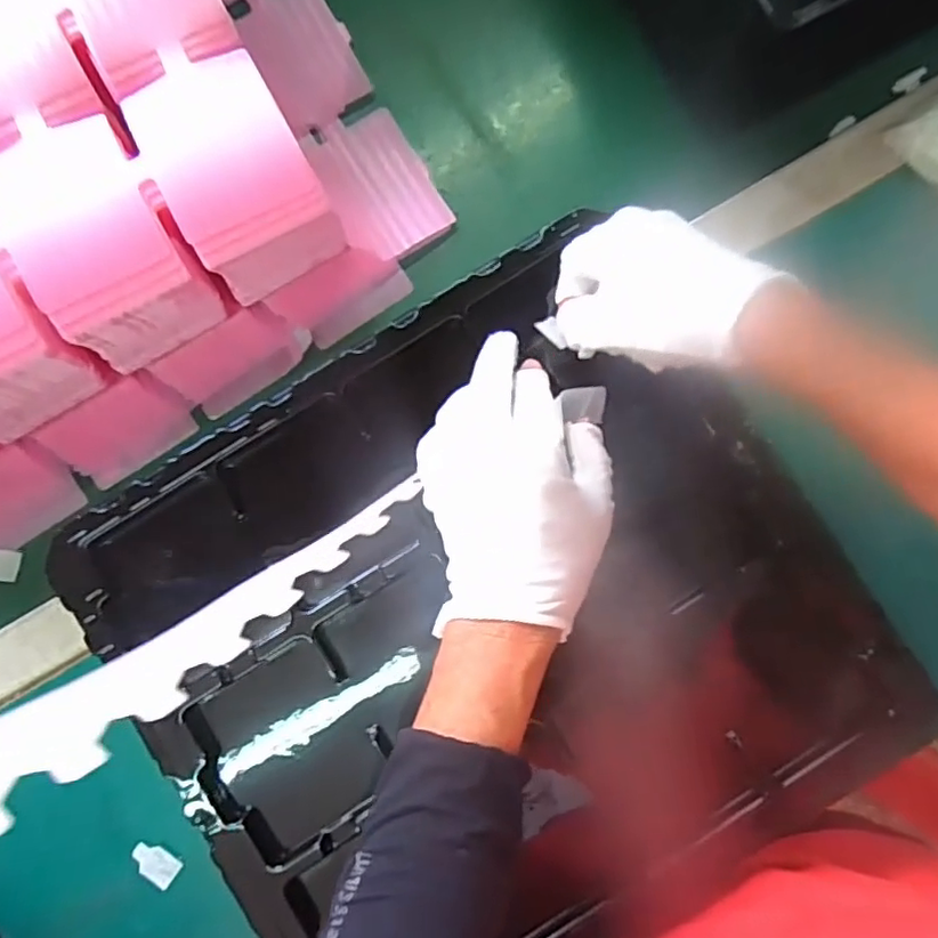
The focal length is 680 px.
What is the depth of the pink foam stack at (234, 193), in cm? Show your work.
Endpoints: (166, 57), (292, 281)
True size: about 14.8 cm
Apparent size = sqrt((292 - 166)^2 + (281 - 57)^2) = 257 px
Depth = focal length * true size / apparent size = 680 * 14.8 / 257 = 39.2 cm
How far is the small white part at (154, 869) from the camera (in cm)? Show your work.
Endpoints: (133, 847), (176, 879)
True size: about 3.1 cm
Apparent size = sqrt((176 - 133)^2 + (879 - 847)^2) = 54 px
Depth = focal length * true size / apparent size = 680 * 3.1 / 54 = 39.0 cm
